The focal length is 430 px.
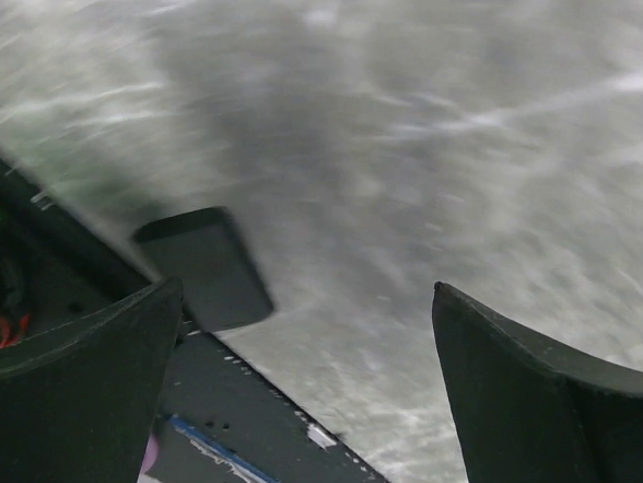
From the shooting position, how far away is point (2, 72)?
0.13m

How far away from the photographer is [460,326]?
118 mm

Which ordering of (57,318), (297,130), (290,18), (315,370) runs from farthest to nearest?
(315,370) > (57,318) > (297,130) > (290,18)

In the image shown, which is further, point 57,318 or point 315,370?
point 315,370

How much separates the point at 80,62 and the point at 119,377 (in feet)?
0.32

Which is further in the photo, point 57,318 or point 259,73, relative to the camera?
point 57,318

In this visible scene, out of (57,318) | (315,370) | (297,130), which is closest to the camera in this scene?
(297,130)

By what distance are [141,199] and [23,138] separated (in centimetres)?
4.3

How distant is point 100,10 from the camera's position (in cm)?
12.5

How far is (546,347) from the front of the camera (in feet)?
0.29

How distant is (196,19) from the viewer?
0.421 ft

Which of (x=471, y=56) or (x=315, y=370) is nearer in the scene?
(x=471, y=56)

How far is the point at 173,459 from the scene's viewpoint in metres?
0.27

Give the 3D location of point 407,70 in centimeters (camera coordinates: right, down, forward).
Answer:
(2.9, -5.7, 14.1)

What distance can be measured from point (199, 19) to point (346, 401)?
211mm

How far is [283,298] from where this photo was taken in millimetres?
201

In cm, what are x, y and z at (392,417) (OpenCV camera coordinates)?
(4.4, 11.0, 26.8)

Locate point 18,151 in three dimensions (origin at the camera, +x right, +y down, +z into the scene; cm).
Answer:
(-10.7, -3.2, 15.0)

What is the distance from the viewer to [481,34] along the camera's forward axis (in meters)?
0.14

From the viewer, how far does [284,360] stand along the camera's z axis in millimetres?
228

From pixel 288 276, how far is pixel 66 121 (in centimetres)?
10.3

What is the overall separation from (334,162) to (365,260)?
0.165 ft

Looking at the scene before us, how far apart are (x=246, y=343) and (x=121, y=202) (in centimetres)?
9.4
